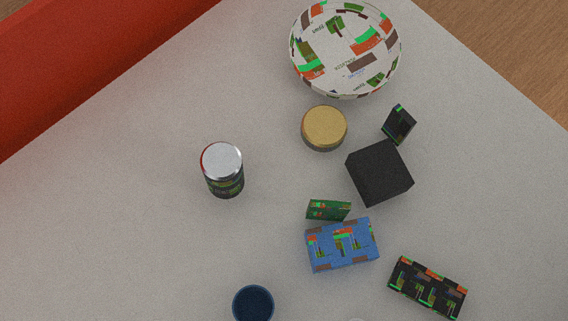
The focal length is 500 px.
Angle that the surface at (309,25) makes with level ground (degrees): 46
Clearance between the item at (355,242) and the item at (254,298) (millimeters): 82
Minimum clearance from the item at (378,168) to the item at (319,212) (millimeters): 45
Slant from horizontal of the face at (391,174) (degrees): 0
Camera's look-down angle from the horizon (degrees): 71
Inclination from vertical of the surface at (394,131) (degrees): 0
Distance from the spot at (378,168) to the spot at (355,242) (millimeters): 133
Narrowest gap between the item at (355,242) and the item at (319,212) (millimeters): 7
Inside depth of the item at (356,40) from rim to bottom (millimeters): 52
